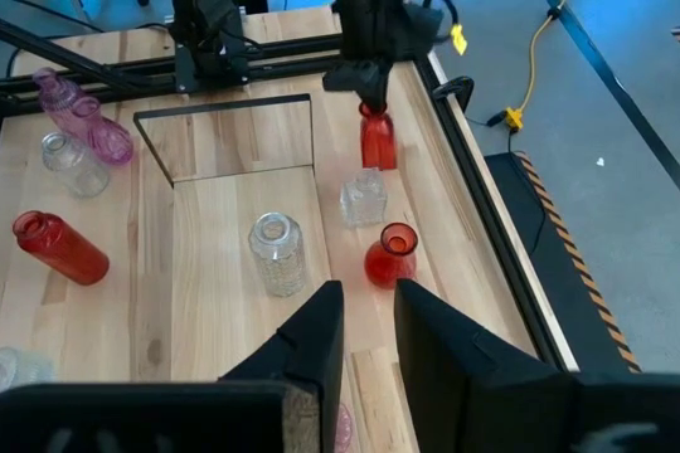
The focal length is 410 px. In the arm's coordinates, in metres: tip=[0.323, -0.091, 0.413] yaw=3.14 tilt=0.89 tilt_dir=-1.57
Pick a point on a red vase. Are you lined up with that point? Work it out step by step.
Red vase: at (391, 263)
Where the gripper would land if lowered vertically: (339, 424)
Offset right in the image ≈ 0.062 m
Offset up in the image ≈ 0.169 m
Image right, in the arm's axes = (cos(yaw), sin(yaw)) = (cos(3.14), sin(3.14)) = (-1.000, 0.002)
Image up, in the arm's axes = (-sin(yaw), cos(yaw)) = (-0.002, -1.000)
Move = offset right * image right + offset up * image up = 0.062 * (-1.000, 0.002) + 0.169 * (-0.002, -1.000) = (-0.062, -0.169) m
Target = tip + move = (0.323, -0.091) + (-0.062, -0.169) = (0.261, -0.260) m
Distance to move = sqrt((-0.062)^2 + (-0.169)^2) = 0.180 m
Lined up (within 0.02 m)? 0.180 >= 0.02, so no
